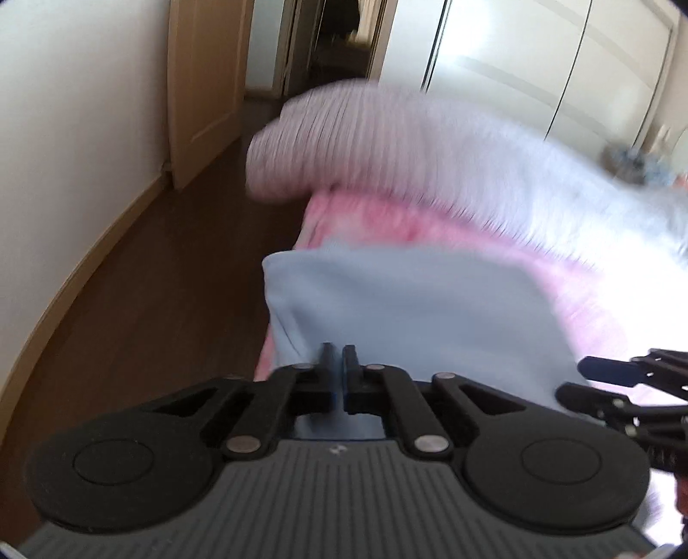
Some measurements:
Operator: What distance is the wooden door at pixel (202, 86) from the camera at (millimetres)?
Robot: 1239 millimetres
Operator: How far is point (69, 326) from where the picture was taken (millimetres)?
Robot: 833 millimetres
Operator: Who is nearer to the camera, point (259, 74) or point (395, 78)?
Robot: point (395, 78)
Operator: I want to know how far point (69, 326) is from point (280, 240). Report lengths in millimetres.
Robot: 906 millimetres
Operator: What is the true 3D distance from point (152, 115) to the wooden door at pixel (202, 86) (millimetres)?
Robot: 304 millimetres
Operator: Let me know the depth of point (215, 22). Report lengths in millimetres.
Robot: 1066 millimetres
